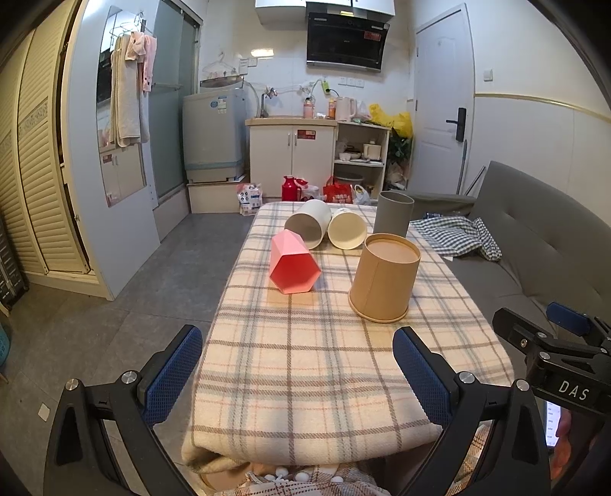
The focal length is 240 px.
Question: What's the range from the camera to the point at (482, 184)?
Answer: 0.921 m

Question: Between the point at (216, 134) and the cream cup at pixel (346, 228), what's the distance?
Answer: 1.682 m

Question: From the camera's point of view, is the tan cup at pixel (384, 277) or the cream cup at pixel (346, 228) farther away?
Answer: the cream cup

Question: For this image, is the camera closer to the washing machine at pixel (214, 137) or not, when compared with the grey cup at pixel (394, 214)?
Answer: no

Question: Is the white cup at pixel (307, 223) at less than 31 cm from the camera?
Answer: no

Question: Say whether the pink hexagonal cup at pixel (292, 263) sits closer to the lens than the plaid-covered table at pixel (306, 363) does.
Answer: no

